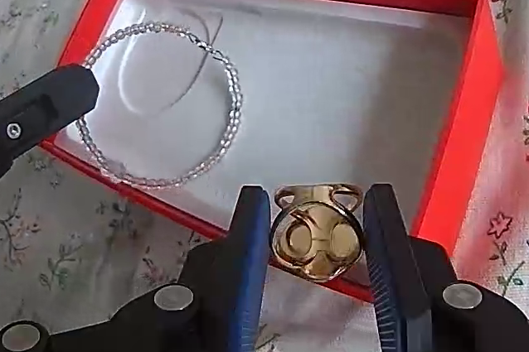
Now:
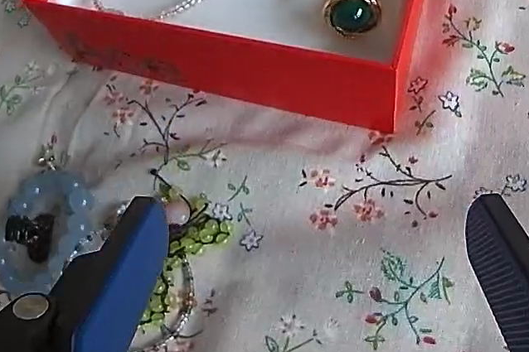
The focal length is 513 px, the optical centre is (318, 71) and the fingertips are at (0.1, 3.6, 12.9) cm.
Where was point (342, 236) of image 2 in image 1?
out of view
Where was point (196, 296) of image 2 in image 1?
out of view
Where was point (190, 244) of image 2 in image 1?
out of view
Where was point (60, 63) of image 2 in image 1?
[98, 229]
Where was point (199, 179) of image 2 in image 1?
out of view
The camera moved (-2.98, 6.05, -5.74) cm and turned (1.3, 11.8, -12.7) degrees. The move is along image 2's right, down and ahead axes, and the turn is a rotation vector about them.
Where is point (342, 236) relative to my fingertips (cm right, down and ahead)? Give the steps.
Match in image 1: out of view, so can't triangulate
Estimated depth ≈ 19.7 cm
Right of the camera ≈ 0.9 cm
Down from the camera ≈ 6.6 cm
Offset = (right, down, depth) - fingertips = (0.9, 6.6, 19.7) - (0.1, 3.6, 12.9) = (0.8, 3.0, 6.8) cm
Between the fingers? no
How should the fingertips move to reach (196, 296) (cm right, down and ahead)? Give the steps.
Match in image 1: out of view, so can't triangulate
Estimated depth ≈ 19.1 cm
Right of the camera ≈ -5.0 cm
Down from the camera ≈ 9.2 cm
Offset = (right, down, depth) - fingertips = (-5.0, 9.2, 19.1) - (0.1, 3.6, 12.9) = (-5.1, 5.6, 6.2) cm
Between the fingers? no
